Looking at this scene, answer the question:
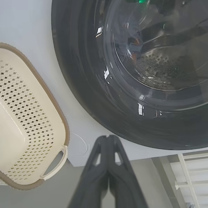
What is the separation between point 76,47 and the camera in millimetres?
377

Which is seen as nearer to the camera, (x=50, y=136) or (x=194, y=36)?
(x=194, y=36)

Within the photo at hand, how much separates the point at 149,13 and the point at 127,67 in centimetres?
11.6

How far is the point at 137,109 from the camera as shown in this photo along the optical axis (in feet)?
1.402

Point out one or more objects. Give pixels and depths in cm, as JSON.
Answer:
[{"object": "drum", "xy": [163, 68], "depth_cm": 40.5}]

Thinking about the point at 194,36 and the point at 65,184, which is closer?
the point at 194,36

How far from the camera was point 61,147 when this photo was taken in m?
0.471

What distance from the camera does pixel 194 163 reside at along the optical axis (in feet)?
4.551

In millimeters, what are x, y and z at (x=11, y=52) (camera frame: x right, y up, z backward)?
(-203, 114, -419)

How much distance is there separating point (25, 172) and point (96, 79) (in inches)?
10.39

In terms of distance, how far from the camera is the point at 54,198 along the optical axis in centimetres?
56.2

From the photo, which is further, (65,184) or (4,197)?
(65,184)

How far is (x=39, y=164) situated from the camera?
438 mm

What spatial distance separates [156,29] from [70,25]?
16.8 cm

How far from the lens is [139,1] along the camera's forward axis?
35.1 centimetres

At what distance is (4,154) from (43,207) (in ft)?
0.612

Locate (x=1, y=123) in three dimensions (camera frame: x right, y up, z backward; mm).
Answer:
(-265, -52, -491)

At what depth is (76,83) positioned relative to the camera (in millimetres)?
413
